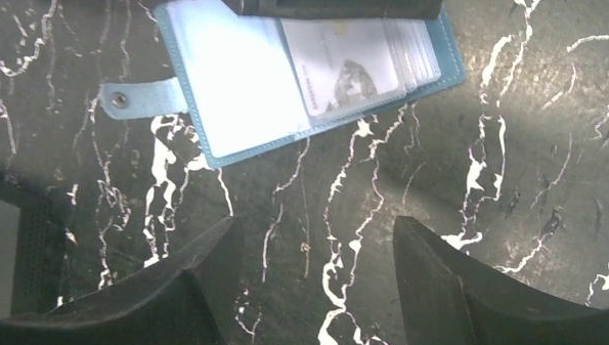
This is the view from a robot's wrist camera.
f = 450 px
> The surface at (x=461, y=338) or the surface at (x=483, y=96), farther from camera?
surface at (x=483, y=96)
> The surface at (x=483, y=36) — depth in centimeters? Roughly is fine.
22
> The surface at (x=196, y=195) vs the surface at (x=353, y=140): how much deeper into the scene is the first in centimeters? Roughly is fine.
4
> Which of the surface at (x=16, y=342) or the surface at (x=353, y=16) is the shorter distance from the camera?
surface at (x=16, y=342)
